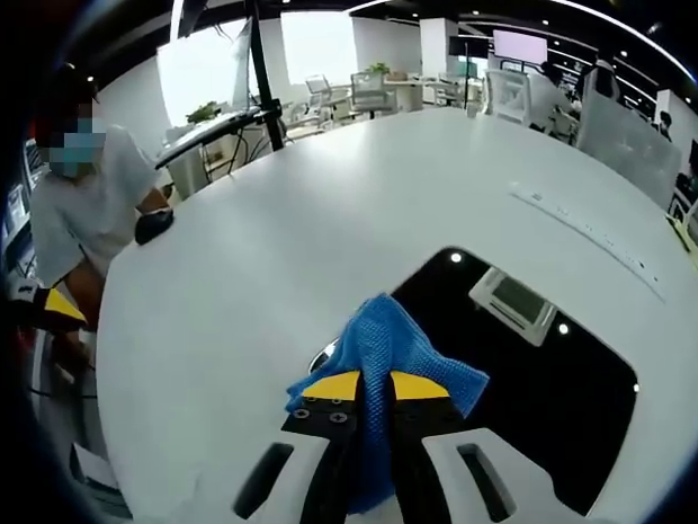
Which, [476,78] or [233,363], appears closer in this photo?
[233,363]

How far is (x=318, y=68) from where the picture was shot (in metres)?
3.50

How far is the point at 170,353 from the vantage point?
0.16m

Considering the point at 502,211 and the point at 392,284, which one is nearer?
the point at 392,284

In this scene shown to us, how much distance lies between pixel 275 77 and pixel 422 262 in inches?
188.62

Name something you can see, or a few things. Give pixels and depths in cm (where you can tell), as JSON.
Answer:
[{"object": "blue cleaning cloth", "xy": [385, 343], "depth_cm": 11.9}, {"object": "white table", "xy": [304, 216], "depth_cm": 27.5}, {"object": "dark rectangular mirror", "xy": [552, 385]}]

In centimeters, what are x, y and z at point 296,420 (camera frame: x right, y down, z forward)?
(-1.9, 5.5, 6.8)

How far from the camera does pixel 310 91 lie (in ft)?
10.05

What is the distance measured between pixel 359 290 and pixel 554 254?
0.21m

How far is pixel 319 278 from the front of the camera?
0.20m

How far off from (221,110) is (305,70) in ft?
8.90

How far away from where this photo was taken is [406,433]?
0.06 metres

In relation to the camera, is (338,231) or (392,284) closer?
(392,284)

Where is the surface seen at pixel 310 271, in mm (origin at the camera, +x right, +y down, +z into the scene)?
(-35, 8, 212)

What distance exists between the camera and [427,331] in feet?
0.49

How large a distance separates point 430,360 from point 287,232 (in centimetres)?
20.2

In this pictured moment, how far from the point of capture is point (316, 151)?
1.482 feet

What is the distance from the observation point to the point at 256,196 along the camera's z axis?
0.34 m
